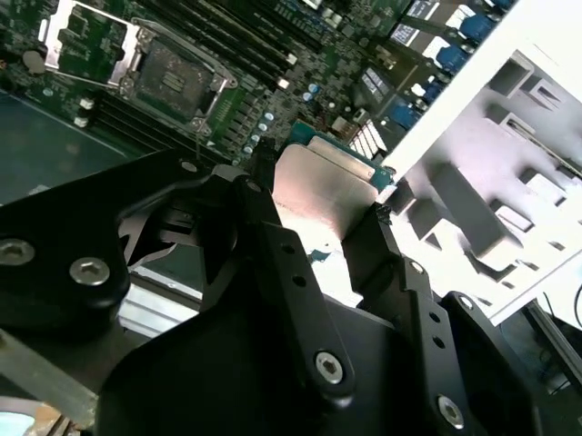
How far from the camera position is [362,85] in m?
0.311

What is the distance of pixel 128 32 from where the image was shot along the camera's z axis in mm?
302

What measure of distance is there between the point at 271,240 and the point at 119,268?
33 millimetres

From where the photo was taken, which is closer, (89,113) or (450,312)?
(450,312)

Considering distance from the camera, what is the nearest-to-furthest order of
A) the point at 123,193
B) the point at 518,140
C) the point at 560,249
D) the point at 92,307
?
the point at 92,307 → the point at 123,193 → the point at 518,140 → the point at 560,249

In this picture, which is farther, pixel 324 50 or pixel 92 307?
pixel 324 50

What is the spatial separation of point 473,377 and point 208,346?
0.072 meters

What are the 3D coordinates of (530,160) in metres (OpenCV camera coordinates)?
(0.261, -0.061, 0.387)

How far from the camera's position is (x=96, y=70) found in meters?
0.331

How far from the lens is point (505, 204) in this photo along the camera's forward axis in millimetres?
415

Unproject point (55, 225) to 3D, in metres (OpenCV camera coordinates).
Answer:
(-0.045, 0.002, 0.068)

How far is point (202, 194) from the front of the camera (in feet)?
0.340

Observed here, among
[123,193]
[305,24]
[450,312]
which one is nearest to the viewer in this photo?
[123,193]

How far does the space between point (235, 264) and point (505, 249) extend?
0.262 meters

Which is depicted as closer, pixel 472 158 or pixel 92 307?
pixel 92 307

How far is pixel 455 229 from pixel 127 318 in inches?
18.82

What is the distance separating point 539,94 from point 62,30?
0.409m

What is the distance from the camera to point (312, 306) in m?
0.072

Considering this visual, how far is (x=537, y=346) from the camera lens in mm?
1869

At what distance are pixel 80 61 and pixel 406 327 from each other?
366mm

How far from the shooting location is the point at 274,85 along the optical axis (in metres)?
0.333

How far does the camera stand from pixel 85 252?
6.6 centimetres

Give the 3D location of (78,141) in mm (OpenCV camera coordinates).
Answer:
(-207, -74, 352)
